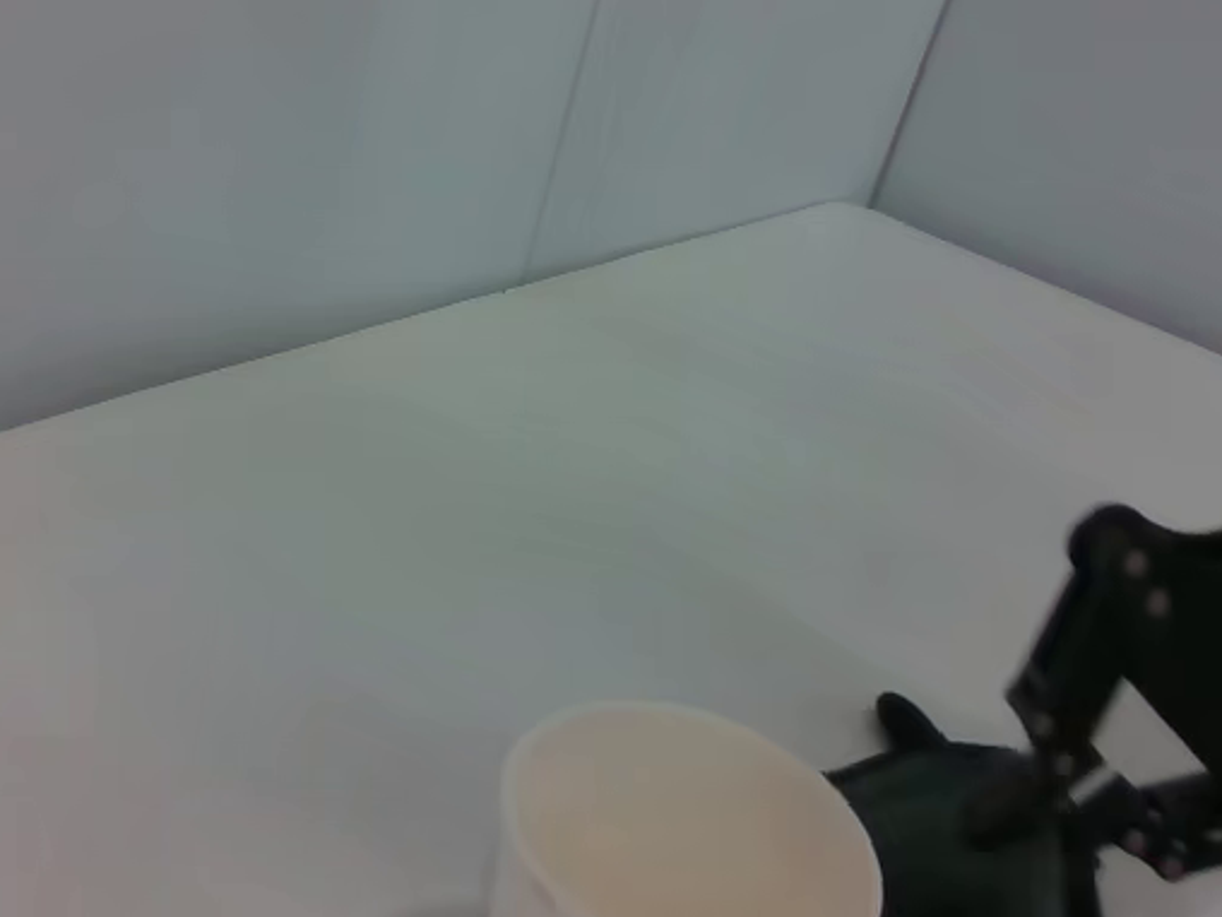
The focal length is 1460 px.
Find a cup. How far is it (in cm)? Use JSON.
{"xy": [684, 865], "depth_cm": 31.2}
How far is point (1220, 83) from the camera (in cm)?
82.7
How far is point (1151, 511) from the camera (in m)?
0.649
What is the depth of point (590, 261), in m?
0.755
